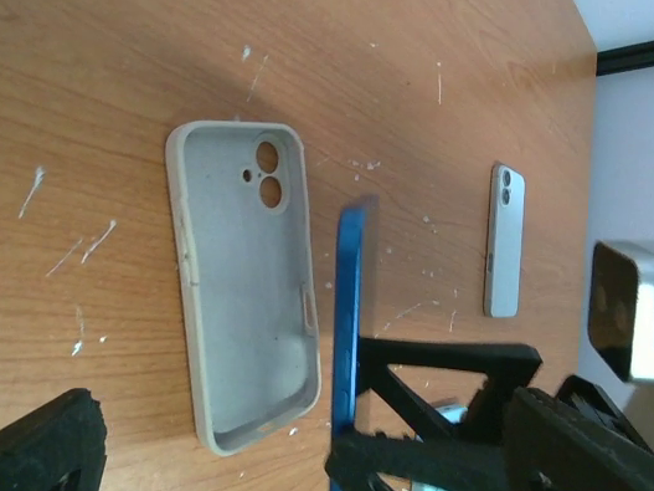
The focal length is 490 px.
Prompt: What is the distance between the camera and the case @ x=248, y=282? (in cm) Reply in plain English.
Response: As far as I can tell, the case @ x=248, y=282 is 24.1 centimeters from the camera.

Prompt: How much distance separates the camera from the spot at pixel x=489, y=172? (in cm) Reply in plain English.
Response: Measured from the camera, the spot at pixel x=489, y=172 is 46.8 centimeters away.

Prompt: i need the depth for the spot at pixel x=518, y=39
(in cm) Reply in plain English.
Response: The distance from the camera to the spot at pixel x=518, y=39 is 52.3 centimeters.

